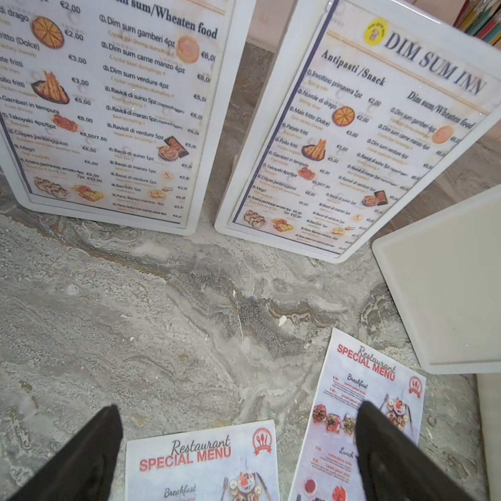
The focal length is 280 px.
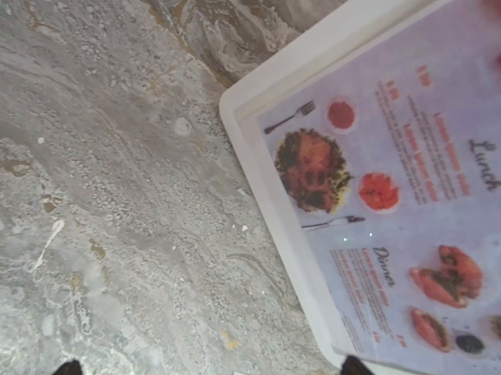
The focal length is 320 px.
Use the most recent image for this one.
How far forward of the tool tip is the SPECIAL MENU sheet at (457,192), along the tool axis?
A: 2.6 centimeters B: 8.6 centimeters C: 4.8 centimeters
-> C: 4.8 centimeters
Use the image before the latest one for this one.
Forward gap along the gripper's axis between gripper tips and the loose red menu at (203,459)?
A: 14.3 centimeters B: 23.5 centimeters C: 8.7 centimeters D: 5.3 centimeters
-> C: 8.7 centimeters
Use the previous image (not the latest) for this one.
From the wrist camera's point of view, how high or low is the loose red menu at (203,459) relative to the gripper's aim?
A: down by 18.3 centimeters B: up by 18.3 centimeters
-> A: down by 18.3 centimeters
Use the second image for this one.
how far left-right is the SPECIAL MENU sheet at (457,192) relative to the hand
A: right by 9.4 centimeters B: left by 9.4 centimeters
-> A: right by 9.4 centimeters
